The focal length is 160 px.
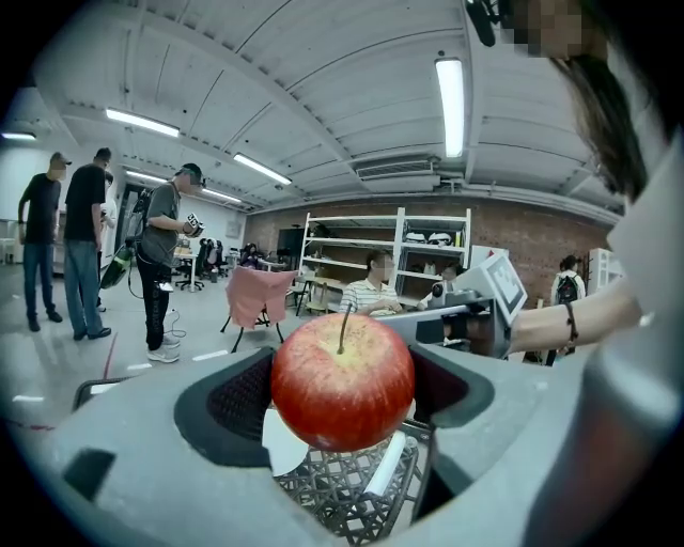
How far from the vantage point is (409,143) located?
1.970 m

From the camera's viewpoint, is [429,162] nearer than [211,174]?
Yes

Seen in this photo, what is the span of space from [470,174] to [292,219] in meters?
4.534

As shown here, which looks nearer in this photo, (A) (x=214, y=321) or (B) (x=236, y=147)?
(A) (x=214, y=321)

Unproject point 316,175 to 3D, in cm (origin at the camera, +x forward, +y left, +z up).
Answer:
(339.3, 58.5, 215.7)

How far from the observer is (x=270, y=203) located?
5395 millimetres

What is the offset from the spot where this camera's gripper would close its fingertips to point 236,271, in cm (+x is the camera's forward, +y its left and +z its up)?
(112.8, 91.1, 2.9)

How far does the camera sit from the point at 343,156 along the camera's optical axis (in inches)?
94.39

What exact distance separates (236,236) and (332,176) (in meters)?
4.669

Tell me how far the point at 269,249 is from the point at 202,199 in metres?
3.151

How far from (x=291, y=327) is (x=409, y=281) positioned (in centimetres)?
218.6

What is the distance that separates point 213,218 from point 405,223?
631.4 centimetres

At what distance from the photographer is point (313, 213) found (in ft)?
14.045

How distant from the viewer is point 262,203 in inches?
208.92

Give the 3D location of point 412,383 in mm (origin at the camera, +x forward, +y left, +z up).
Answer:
(94, -49, -80)

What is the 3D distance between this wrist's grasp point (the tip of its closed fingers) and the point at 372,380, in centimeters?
2.9

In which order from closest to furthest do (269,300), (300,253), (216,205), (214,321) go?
(269,300) < (214,321) < (300,253) < (216,205)

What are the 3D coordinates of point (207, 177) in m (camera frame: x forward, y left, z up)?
(3.487, 3.889, 2.648)

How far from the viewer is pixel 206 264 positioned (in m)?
4.148

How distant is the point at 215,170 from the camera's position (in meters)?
3.135

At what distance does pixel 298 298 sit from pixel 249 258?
167.7 cm

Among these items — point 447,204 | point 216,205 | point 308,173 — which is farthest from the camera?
point 216,205

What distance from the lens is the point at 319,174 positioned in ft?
10.936

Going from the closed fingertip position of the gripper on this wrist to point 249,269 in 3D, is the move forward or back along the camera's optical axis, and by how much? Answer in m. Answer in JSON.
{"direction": "forward", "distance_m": 1.149}

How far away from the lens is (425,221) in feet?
7.659

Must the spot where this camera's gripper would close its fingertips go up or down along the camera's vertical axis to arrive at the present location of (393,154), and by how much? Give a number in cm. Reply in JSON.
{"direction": "up", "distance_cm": 184.8}

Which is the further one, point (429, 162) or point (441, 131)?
point (429, 162)
